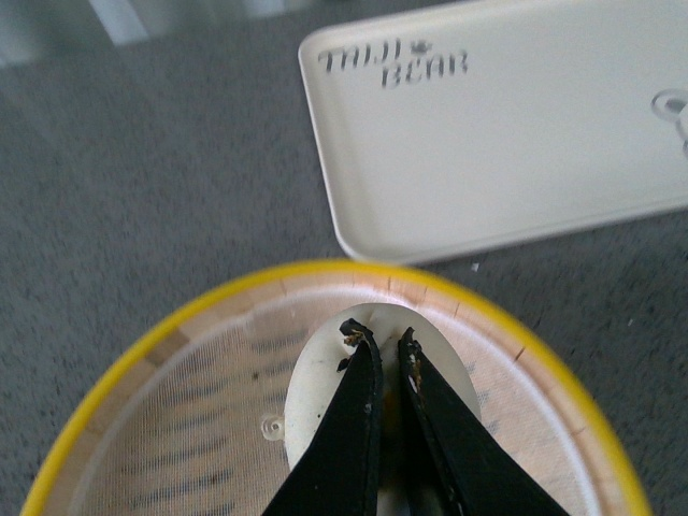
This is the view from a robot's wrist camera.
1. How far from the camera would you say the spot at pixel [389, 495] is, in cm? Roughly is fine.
Close to 8 centimetres.
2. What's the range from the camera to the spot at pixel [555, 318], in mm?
That's 243 millimetres.
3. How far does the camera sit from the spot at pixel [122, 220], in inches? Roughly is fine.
The depth is 12 inches.
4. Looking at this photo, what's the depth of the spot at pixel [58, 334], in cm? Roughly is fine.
The spot at pixel [58, 334] sits about 27 centimetres away.
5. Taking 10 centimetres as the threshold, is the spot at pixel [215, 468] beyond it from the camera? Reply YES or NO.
YES.
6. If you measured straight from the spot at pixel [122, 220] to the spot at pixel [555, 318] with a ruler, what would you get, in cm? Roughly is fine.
30 centimetres
